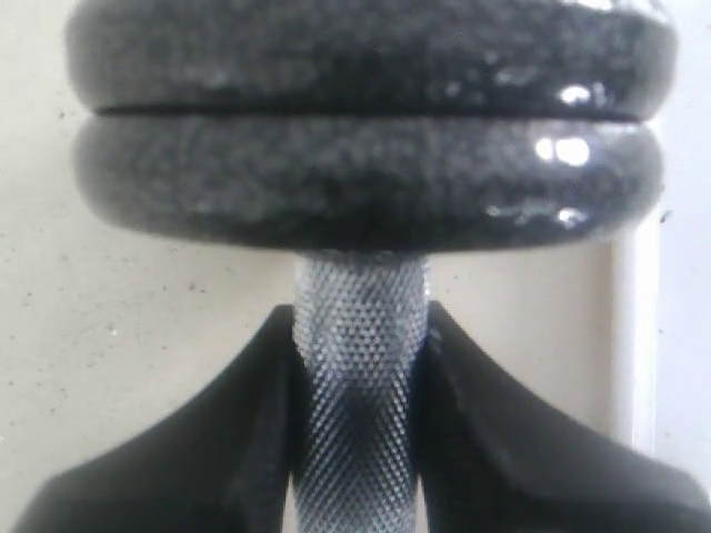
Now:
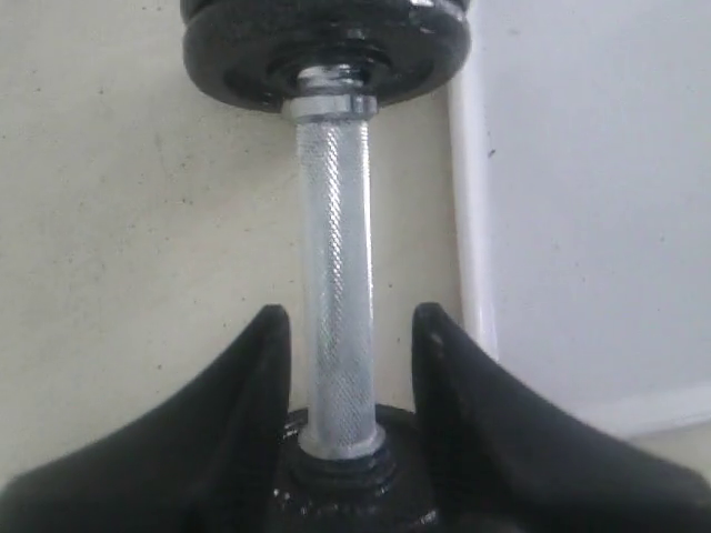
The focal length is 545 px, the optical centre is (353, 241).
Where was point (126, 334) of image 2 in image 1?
hidden
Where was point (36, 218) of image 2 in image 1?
out of view
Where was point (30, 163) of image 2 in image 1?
out of view
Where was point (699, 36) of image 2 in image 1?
out of view
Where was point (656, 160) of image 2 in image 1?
out of view
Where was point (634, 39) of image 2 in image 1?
out of view
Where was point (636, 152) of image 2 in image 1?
out of view
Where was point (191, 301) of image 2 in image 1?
hidden
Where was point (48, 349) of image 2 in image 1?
out of view
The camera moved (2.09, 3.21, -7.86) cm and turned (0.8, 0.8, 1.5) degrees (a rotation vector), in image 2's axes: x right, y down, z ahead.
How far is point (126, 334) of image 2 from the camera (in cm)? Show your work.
Same point in image 1: hidden, so can't triangulate
Depth by eye ≈ 23.3 cm
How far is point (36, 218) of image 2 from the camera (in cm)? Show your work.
Same point in image 1: out of view, so can't triangulate
Depth by eye ≈ 22.4 cm
